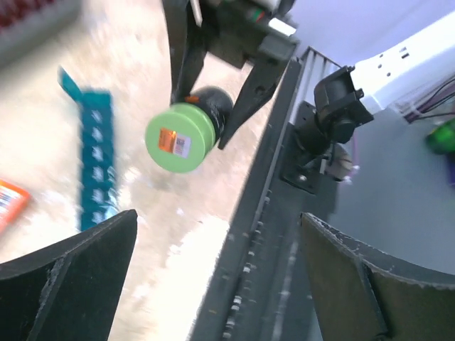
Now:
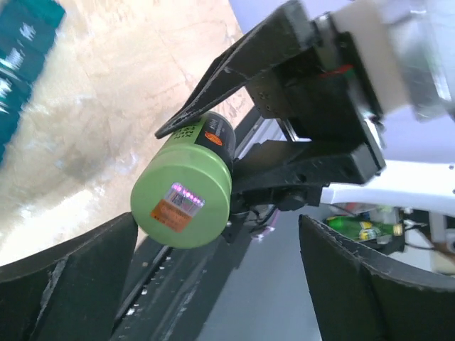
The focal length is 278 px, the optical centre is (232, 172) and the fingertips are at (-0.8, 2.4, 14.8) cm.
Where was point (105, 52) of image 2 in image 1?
[145, 102]
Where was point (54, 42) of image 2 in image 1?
[112, 113]
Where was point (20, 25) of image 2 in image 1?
[91, 113]
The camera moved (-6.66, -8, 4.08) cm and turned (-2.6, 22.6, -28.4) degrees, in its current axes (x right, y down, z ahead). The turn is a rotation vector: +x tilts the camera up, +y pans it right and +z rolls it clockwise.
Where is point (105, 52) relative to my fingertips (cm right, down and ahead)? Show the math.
In image 1: (145, 102)
Lens distortion: small
Without the rotation = (145, 102) rotated by (2.6, -22.6, 28.4) degrees = (65, 2)
Parallax in y = 2 - 52 = -50 px
Pixels from centre = 2 - 172 = -170 px
Depth = (focal length · move down - pixels from centre · move ahead) / parallax = (278 · (-8) - (-170) · 4.08) / (-50) = (-2224 - (-693.6)) / (-50) = -1530.4 / (-50) = 30.6 cm
Right of the camera ≈ -14.1 cm
Down from the camera ≈ -13.4 cm
From the fingertips = (right, down, depth) - fingertips = (-14.1, -13.4, 30.6) - (-0.8, 2.4, 14.8) = (-13.3, -15.8, 15.8) cm
Would closing now pinch that exact spot? no
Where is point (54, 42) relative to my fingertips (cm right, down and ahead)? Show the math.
In image 1: (112, 113)
Lens distortion: small
Without the rotation = (112, 113) rotated by (2.6, -22.6, 28.4) degrees = (14, -15)
Parallax in y = -15 - 42 = -57 px
Pixels from centre = -15 - 172 = -187 px
Depth = (focal length · move down - pixels from centre · move ahead) / parallax = (278 · (-8) - (-187) · 4.08) / (-57) = (-2224 - (-762.96)) / (-57) = -1461.04 / (-57) = 25.6 cm
Right of the camera ≈ -16.6 cm
Down from the camera ≈ -12.1 cm
From the fingertips = (right, down, depth) - fingertips = (-16.6, -12.1, 25.6) - (-0.8, 2.4, 14.8) = (-15.8, -14.5, 10.8) cm
Would closing now pinch that exact spot? no
